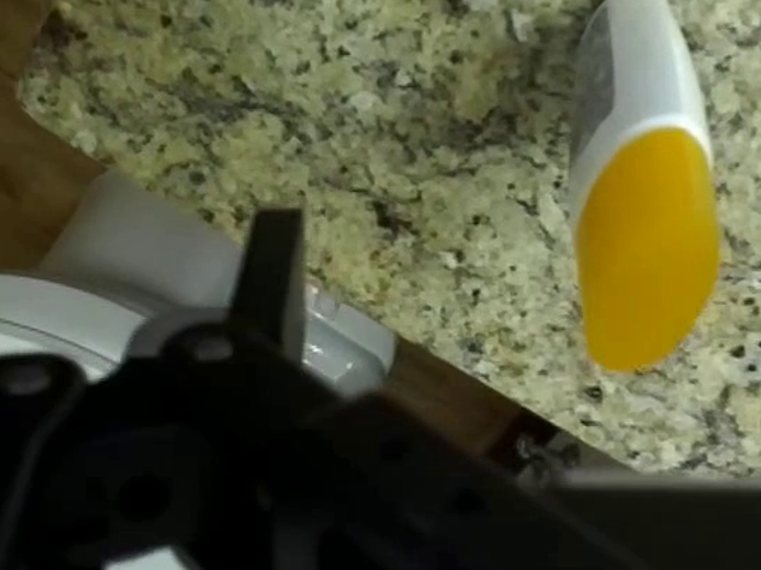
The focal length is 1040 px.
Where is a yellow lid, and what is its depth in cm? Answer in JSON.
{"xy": [650, 258], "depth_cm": 17.2}
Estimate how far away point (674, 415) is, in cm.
33.2
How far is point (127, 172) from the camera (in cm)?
32.3
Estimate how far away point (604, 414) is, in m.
0.337
